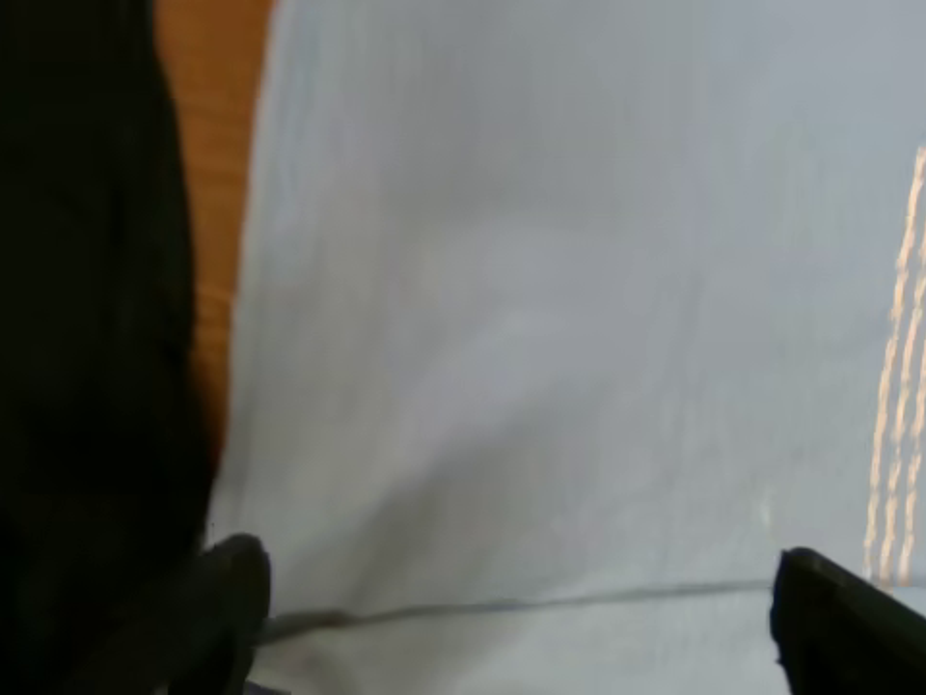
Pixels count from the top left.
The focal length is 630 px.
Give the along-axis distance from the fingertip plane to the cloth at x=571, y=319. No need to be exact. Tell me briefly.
Around 14 cm forward.
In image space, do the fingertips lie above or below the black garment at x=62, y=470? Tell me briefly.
In the photo, the fingertips are below the black garment at x=62, y=470.
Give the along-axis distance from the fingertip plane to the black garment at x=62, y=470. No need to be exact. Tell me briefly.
Around 9 cm forward.
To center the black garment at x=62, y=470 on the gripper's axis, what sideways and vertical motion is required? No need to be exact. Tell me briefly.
Go 14 cm left and 5 cm down.
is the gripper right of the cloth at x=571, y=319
no
